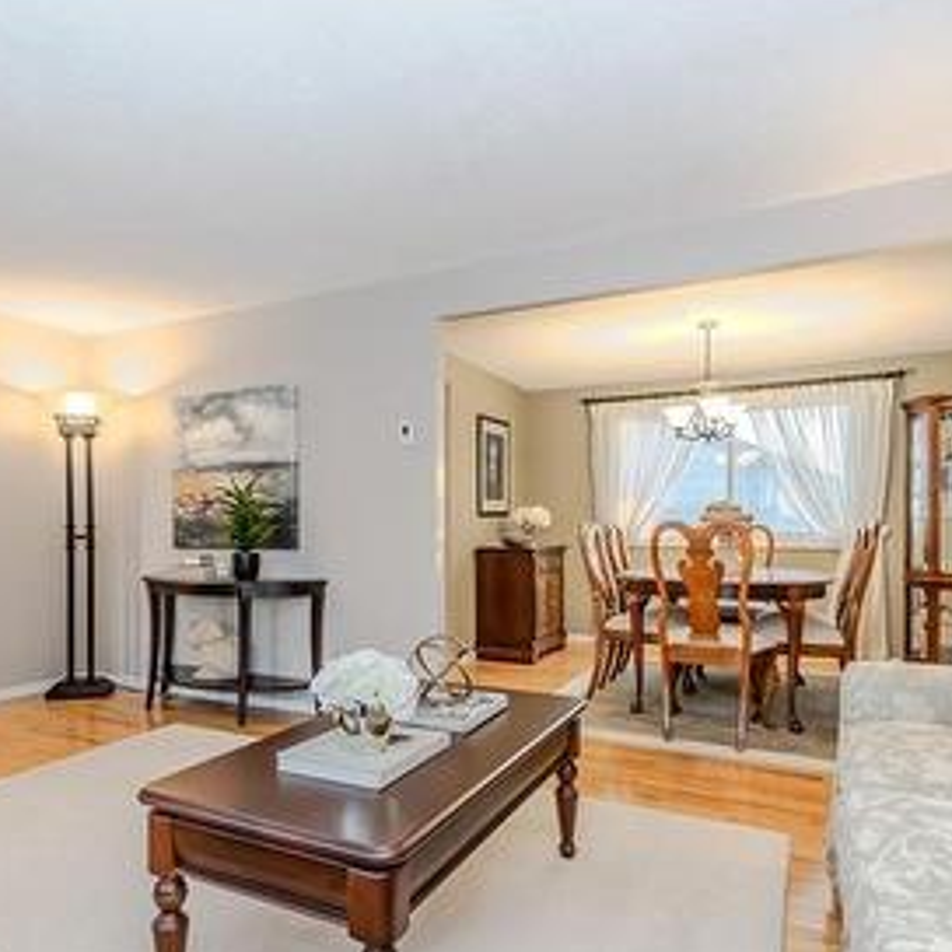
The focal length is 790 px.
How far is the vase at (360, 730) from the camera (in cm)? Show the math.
Opposite edges: (331, 726), (393, 726)
Physical size: about 12.9 cm
Size in the image = 393 - 331 = 62 px
Distance = focal length * physical size / size in the image = 790 * 12.9 / 62 = 164.4 cm
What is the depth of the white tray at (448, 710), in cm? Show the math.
Opposite edges: (400, 721), (508, 701)
Physical size: about 28.1 cm
Size in the image = sqrt((508 - 400)^2 + (721 - 701)^2) = 110 px
Distance = focal length * physical size / size in the image = 790 * 28.1 / 110 = 201.8 cm
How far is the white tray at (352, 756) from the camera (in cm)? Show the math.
Opposite edges: (277, 752), (440, 752)
Physical size: about 34.1 cm
Size in the image = 440 - 277 = 163 px
Distance = focal length * physical size / size in the image = 790 * 34.1 / 163 = 165.3 cm
